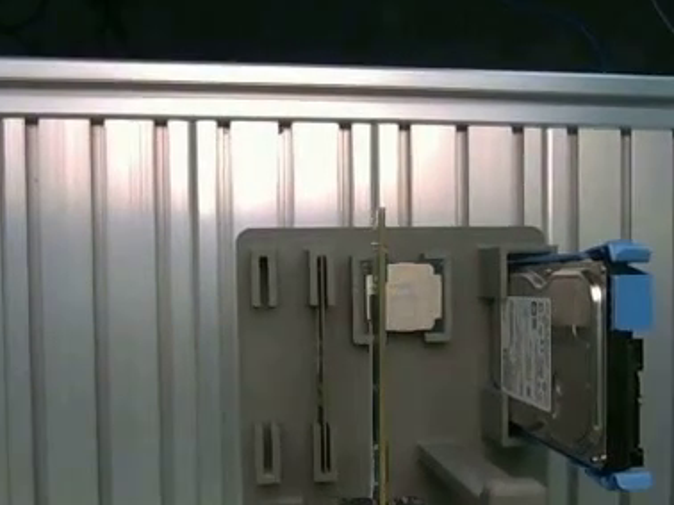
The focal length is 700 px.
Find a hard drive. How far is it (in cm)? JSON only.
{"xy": [569, 366], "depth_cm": 35.7}
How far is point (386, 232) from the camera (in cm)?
46.4
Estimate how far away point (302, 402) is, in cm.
45.7
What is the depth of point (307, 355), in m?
0.457
